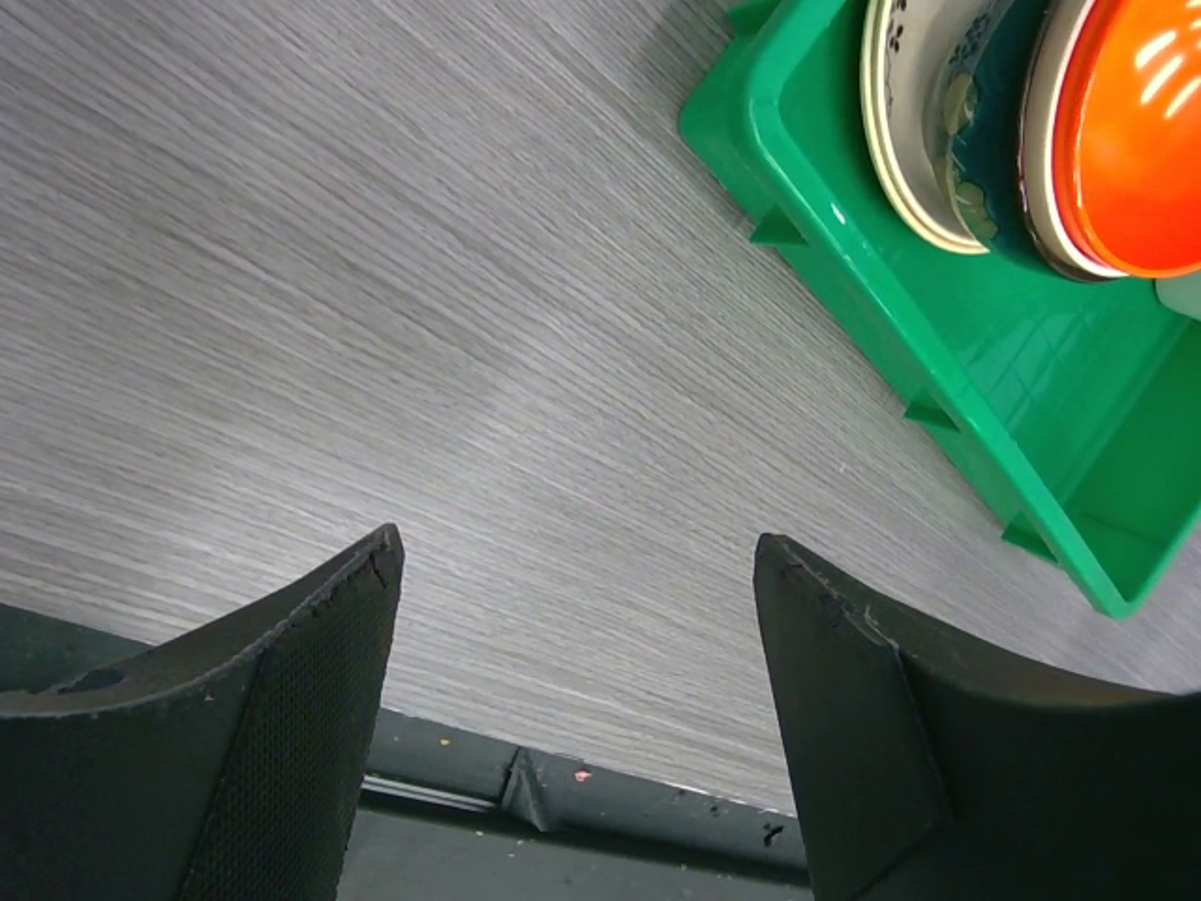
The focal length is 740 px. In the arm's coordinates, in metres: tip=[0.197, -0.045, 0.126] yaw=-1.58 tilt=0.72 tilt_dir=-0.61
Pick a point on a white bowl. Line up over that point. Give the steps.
White bowl: pixel (1057, 243)
Where the gripper would land: (432, 416)
Error right in the image: about 0.186 m
Error up in the image: about 0.059 m
Image right, in the arm's axes = (cos(yaw), sin(yaw)) = (cos(-1.58), sin(-1.58)) = (-0.009, -1.000)
Image up, in the arm's axes = (-sin(yaw), cos(yaw)) = (1.000, -0.009)
Move = error right * image right + error up * image up = 0.186 * (-0.009, -1.000) + 0.059 * (1.000, -0.009) = (0.057, -0.187) m
New position = tip + move = (0.197, -0.045) + (0.057, -0.187) = (0.254, -0.232) m
Distance to move = sqrt(0.057^2 + (-0.187)^2) = 0.195 m
Lined up to begin with (within 0.02 m)? 0.195 >= 0.02, so no
